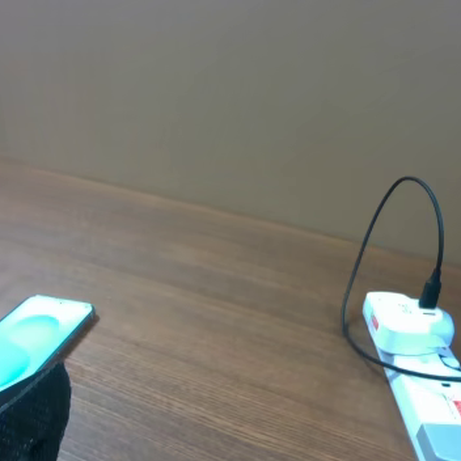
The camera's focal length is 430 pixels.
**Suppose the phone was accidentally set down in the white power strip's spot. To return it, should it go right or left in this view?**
Left

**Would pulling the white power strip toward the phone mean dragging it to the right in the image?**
No

